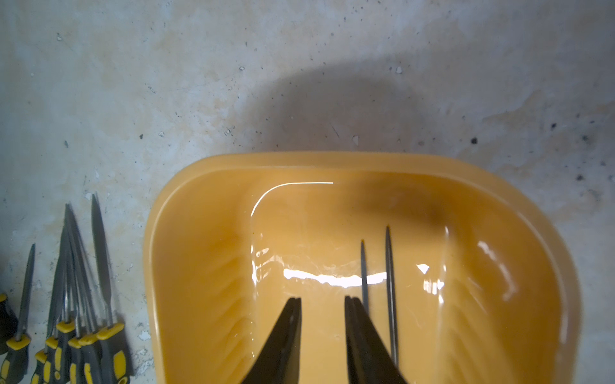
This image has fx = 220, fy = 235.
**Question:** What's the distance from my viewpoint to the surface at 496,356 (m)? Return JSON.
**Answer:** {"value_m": 0.10}

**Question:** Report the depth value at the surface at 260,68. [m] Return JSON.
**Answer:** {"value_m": 0.14}

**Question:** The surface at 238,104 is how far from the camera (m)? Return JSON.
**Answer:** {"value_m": 0.15}

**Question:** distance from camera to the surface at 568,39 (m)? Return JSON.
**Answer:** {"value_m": 0.11}

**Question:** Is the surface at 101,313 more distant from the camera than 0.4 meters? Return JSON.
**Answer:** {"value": false}

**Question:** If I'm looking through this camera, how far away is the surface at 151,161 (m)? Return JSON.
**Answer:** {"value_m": 0.17}

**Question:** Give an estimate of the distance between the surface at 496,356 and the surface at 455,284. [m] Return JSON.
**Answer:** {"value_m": 0.04}

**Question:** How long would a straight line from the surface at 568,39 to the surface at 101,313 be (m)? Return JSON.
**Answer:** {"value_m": 0.40}

